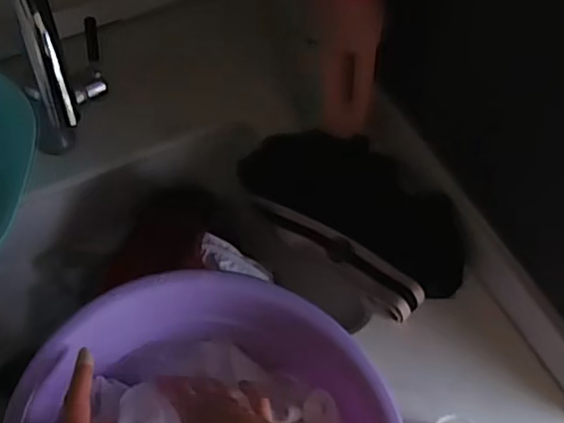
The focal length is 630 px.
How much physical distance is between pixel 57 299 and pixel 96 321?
0.281 meters

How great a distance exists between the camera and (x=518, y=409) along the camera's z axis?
2.301ft

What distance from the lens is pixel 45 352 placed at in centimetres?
51.0

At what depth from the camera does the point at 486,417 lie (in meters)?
0.712

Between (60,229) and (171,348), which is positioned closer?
(171,348)

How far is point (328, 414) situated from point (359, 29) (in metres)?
0.383

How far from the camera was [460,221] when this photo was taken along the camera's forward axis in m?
0.724

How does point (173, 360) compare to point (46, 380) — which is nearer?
point (46, 380)

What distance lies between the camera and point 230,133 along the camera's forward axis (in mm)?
854

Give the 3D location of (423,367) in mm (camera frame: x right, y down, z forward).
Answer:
(141, 161, 675)

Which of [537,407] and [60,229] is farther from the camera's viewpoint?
[60,229]

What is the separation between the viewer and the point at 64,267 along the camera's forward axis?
2.620ft

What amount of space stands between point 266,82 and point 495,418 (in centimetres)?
49.4

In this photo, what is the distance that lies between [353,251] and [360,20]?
23.7 cm

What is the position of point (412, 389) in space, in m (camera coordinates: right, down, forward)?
(0.130, 0.183, 0.669)

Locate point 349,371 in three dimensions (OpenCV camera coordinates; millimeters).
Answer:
(56, 138, 552)

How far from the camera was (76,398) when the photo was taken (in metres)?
0.464

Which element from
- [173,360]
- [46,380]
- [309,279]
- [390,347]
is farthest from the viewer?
[309,279]

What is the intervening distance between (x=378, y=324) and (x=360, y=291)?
0.041 metres

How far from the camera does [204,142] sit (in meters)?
0.846

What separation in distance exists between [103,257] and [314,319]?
359 millimetres

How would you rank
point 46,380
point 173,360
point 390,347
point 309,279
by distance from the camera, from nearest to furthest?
point 46,380 < point 173,360 < point 390,347 < point 309,279

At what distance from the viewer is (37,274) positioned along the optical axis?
2.629 feet
